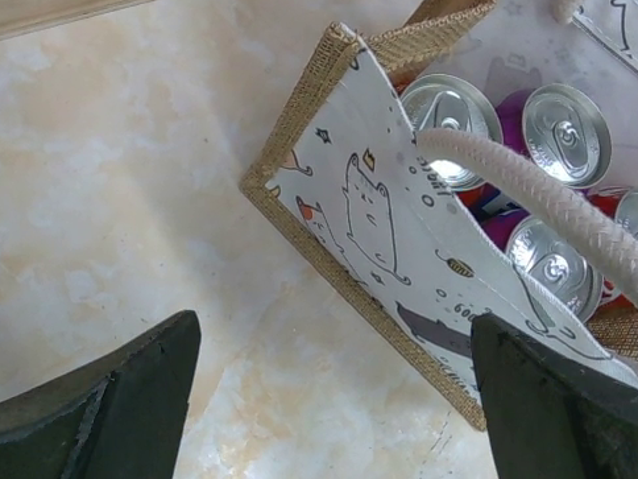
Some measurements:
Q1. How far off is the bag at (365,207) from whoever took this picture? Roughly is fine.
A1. Around 22 centimetres

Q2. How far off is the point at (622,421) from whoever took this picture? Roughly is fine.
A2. Around 7 centimetres

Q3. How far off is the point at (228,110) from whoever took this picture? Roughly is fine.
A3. Around 32 centimetres

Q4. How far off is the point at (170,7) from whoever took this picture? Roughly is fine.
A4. Around 32 centimetres

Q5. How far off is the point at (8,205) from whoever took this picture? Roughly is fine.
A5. Around 27 centimetres

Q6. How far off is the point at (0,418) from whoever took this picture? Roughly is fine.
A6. Around 8 centimetres

